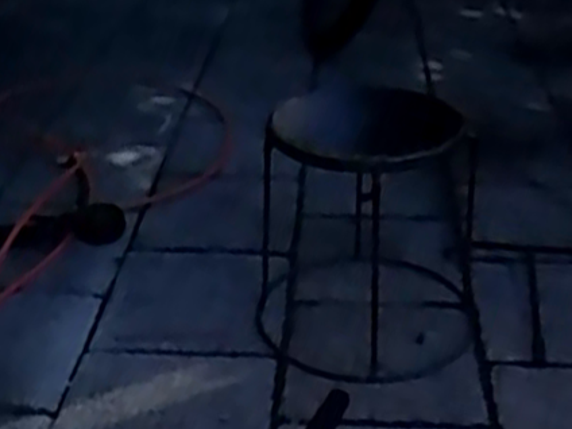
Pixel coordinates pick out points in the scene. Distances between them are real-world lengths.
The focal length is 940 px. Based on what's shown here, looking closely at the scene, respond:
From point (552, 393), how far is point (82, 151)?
87.5 centimetres

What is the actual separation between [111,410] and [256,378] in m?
0.170

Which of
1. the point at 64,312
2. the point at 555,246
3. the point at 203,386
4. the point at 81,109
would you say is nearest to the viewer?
the point at 203,386

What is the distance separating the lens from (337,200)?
139.4 centimetres

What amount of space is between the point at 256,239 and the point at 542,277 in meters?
0.410

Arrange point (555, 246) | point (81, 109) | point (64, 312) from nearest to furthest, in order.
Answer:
point (64, 312)
point (555, 246)
point (81, 109)

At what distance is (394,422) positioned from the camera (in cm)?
105.0

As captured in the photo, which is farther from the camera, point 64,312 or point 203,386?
point 64,312

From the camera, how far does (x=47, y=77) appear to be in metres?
1.690

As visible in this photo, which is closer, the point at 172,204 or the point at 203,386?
the point at 203,386

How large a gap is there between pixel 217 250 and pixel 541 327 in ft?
1.524

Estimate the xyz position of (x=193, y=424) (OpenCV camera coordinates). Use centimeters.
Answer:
(-10.2, 23.1, 103.2)

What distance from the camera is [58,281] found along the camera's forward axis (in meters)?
1.304

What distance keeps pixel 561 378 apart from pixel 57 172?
2.800 ft

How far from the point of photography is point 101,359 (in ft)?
3.752

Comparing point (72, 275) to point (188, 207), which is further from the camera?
point (188, 207)

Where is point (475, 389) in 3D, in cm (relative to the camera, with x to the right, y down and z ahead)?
(22.4, 20.7, 110.2)

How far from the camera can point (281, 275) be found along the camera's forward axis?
131.2cm

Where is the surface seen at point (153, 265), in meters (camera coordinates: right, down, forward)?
(-0.189, 0.072, 1.338)

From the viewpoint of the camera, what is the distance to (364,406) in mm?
1066

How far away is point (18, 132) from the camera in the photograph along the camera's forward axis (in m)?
1.559

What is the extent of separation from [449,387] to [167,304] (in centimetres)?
39.2

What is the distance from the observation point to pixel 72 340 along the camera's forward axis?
1174mm
